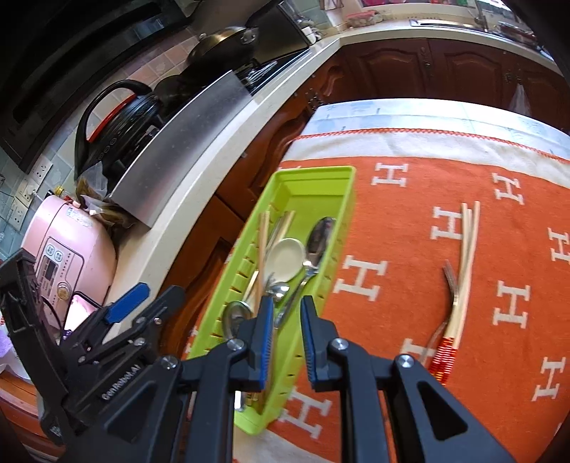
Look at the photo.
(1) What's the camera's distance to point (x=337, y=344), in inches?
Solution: approximately 3.1 in
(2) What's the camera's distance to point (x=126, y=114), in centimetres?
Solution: approximately 30.9 cm
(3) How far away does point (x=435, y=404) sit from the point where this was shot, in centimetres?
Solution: approximately 4.4 cm
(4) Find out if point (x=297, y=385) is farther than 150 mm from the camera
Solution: yes
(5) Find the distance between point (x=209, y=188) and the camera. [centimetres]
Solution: approximately 31.9 cm
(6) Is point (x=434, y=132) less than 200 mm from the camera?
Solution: no
